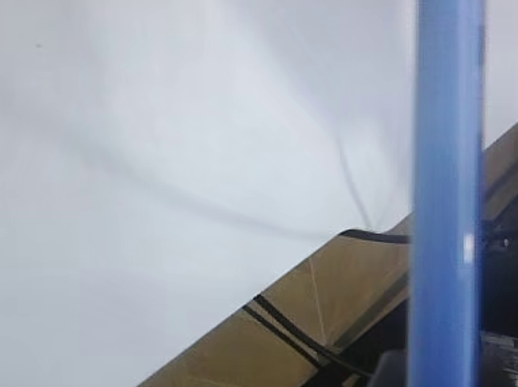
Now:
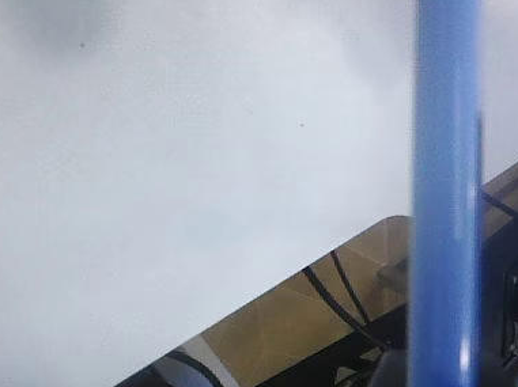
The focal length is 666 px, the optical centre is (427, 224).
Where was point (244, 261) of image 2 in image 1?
[215, 277]
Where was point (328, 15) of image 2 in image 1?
[266, 27]
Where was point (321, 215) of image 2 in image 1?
[283, 228]
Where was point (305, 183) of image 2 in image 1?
[264, 196]
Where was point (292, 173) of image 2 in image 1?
[251, 184]
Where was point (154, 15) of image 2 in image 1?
[106, 21]
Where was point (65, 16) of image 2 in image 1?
[24, 20]
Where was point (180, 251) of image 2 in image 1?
[152, 266]
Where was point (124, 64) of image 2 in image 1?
[82, 69]
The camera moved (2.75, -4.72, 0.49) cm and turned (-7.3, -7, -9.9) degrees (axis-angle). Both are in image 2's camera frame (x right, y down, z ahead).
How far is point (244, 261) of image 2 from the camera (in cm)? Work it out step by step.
Match in image 1: (215, 277)
Lens distortion: small
With the camera's turn undone = (215, 277) rotated by (7.3, 7, 9.9) degrees = (303, 163)
Shift in y = 163 - 261 = -98 px
Pixels from centre = 163 - 224 = -61 px
Depth = (focal length * move down - pixels from centre * move ahead) / shift = (666 * (-4.72) - (-61) * 0.49) / (-98) = (-3143.52 - (-29.89)) / (-98) = -3113.63 / (-98) = 31.8 cm
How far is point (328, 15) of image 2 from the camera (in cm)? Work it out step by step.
Match in image 1: (266, 27)
Lens distortion: small
With the camera's turn undone = (266, 27) rotated by (7.3, 7, 9.9) degrees = (388, -83)
Shift in y = -83 - 15 = -98 px
Pixels from centre = -83 - 224 = -307 px
Depth = (focal length * move down - pixels from centre * move ahead) / shift = (666 * (-4.72) - (-307) * 0.49) / (-98) = (-3143.52 - (-150.43)) / (-98) = -2993.09 / (-98) = 30.5 cm
